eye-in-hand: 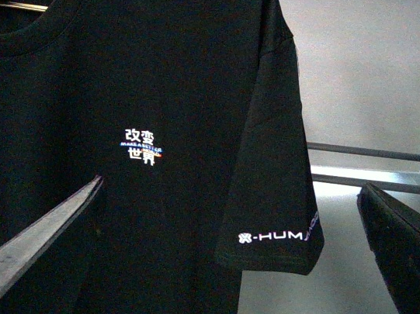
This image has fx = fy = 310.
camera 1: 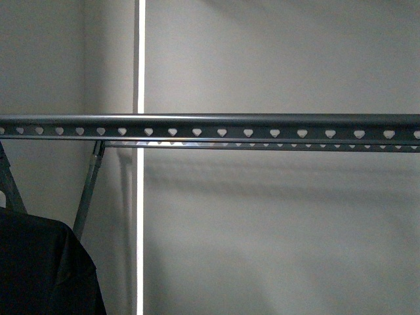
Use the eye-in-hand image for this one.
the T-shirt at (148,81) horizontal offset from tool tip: left by 59 millimetres
